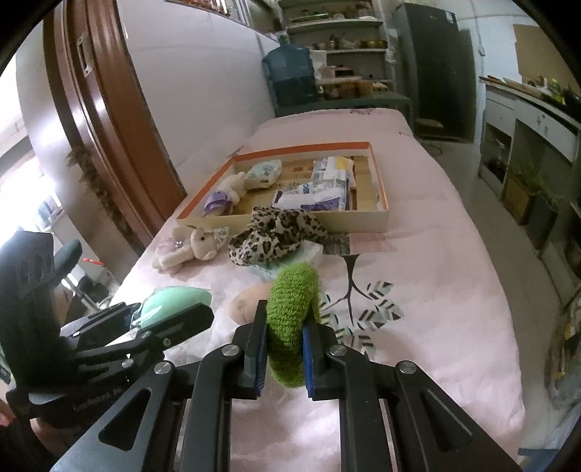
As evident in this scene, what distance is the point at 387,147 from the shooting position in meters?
0.425

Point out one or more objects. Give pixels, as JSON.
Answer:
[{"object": "green fuzzy ring", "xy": [292, 318]}]

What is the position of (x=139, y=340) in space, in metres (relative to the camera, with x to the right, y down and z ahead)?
(-0.081, 0.050, 0.096)

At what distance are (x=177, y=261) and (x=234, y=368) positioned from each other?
226 mm

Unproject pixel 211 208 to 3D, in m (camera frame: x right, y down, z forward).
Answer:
(-0.102, -0.054, 0.291)

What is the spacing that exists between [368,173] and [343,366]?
0.340m

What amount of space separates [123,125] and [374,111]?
75.7cm

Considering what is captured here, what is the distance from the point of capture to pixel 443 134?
1.651 meters

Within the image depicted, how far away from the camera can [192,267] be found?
27.4 cm

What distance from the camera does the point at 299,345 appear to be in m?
0.096

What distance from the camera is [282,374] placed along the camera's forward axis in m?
0.100

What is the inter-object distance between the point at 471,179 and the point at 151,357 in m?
1.849

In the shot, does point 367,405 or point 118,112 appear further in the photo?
point 118,112

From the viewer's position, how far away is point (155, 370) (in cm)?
6.1

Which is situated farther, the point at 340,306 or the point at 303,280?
the point at 340,306

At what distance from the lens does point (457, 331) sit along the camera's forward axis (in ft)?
0.469

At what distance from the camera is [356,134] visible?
1.702 feet

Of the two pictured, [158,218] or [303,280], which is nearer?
[303,280]
